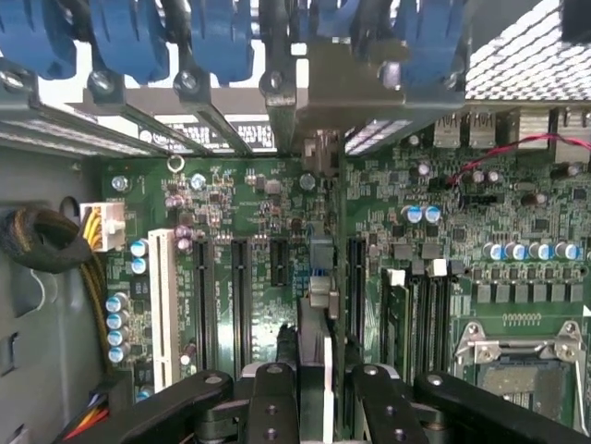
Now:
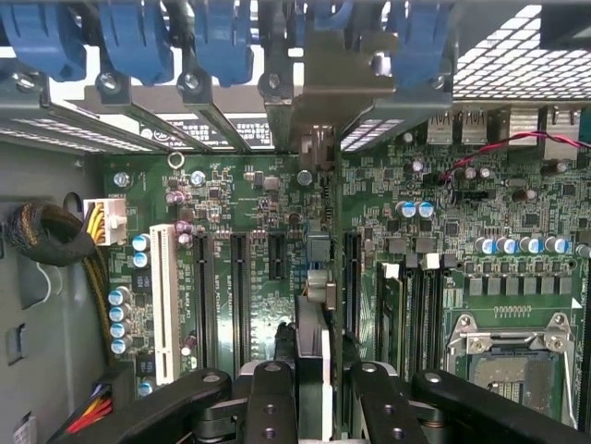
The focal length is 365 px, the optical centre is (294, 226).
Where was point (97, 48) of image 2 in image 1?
[88, 45]
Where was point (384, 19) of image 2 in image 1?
[393, 15]
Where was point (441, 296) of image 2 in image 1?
[448, 303]
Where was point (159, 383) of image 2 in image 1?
[157, 391]
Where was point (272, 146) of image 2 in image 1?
[275, 149]
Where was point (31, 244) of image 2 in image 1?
[24, 250]
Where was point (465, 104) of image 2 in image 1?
[473, 106]
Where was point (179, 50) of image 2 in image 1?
[175, 46]
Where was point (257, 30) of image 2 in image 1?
[257, 26]
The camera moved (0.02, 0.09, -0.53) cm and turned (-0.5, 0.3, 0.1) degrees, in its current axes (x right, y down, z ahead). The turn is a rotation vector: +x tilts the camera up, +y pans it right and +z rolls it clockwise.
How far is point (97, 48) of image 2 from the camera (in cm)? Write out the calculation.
In image 1: (88, 45)
Lens distortion: small
With the camera's turn undone = (88, 45) rotated by (0.5, -0.3, -0.1) degrees = (84, 41)
Disparity in x = 84 - 97 = -13 px
Pixels from centre = 84 - 294 = -210 px
Depth = (focal length · move right - pixels from centre · move ahead) / disparity = (365 · 0.02 - (-210) · (-0.53)) / (-13) = (7.3 - 111.3) / (-13) = -104 / (-13) = 8.0 cm
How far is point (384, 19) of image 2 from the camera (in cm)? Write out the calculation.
In image 1: (393, 15)
Lens distortion: small
With the camera's turn undone = (393, 15) rotated by (0.5, -0.3, -0.1) degrees = (391, 11)
Disparity in y = 11 - 19 = -8 px, too small to triangulate
Estimated depth ≈ 7.7 cm
